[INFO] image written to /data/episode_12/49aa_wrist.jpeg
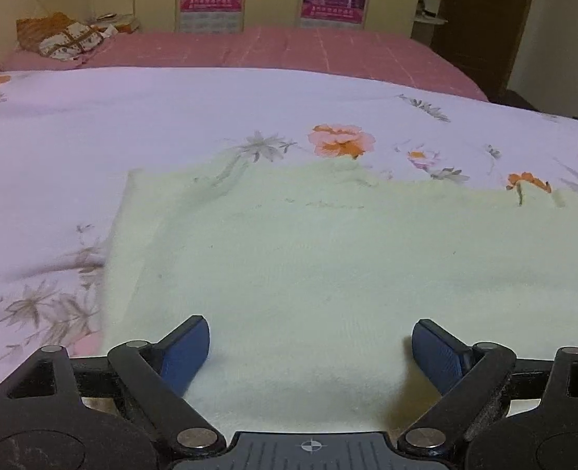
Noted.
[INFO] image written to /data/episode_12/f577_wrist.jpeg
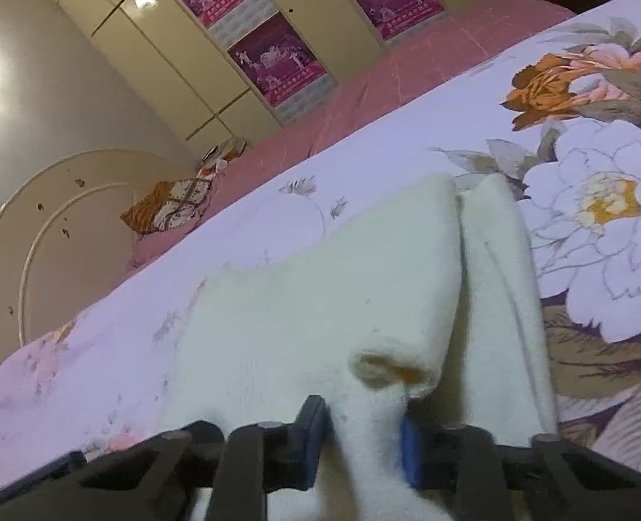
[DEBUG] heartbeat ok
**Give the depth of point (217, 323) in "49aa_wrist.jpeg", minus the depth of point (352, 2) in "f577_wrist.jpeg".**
-198.7 centimetres

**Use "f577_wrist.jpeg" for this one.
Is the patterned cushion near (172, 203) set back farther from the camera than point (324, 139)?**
yes

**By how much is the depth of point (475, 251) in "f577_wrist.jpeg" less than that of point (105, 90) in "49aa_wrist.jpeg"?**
17.1 centimetres

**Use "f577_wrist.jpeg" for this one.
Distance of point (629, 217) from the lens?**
17.0 centimetres

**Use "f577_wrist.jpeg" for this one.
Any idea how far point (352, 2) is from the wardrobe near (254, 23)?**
54.4 centimetres

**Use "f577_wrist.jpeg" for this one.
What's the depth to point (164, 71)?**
240.1 centimetres

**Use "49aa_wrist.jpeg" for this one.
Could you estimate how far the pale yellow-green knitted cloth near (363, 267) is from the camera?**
19.1 centimetres

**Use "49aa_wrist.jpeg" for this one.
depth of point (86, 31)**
152.1 centimetres

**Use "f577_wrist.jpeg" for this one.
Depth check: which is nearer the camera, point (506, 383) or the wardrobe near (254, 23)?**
point (506, 383)

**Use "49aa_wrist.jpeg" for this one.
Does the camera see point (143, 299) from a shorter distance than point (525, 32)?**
yes

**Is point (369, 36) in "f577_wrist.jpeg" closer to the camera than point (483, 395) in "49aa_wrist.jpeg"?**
no

